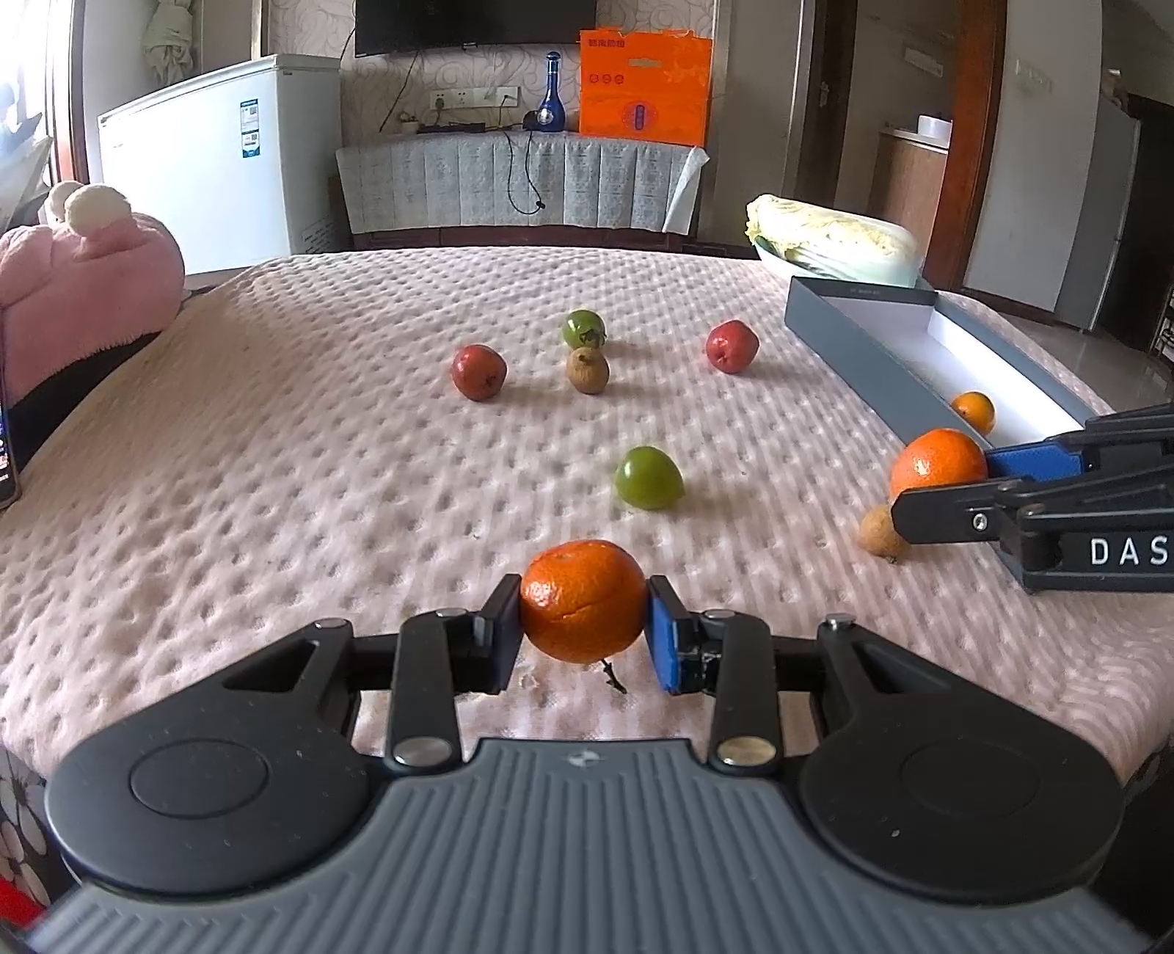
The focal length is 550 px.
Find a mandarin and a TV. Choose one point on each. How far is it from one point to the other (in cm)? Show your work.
Mandarin: at (585, 591), depth: about 13.2 cm
TV: at (385, 24), depth: about 149.9 cm
Gap in the image plane: about 187.7 cm
Depth gap = 149.9 - 13.2 = 136.7 cm
Total distance = sqrt(gap in the image plane^2 + depth gap^2) = sqrt(187.7^2 + 136.7^2) = 232.2 cm
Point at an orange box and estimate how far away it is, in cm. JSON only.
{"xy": [646, 84], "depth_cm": 142.6}
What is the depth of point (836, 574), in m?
0.212
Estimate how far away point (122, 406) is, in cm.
28.6
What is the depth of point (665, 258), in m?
0.546
